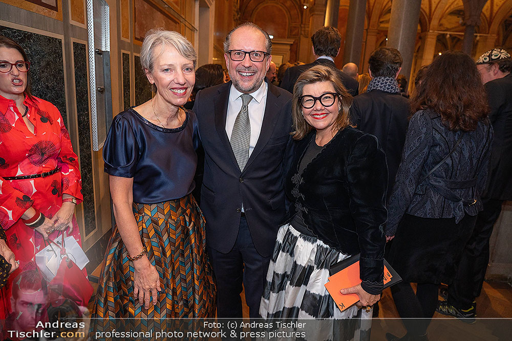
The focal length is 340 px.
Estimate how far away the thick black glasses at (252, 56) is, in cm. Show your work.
Endpoints: (228, 53), (269, 55)
Actual span ≈ 16.2 cm
Span in the image = √((269 - 228)² + (55 - 53)²) = 41 px
Distance = focal length · actual span / span in the image = 340 · 16.2 / 41 = 134.3 cm
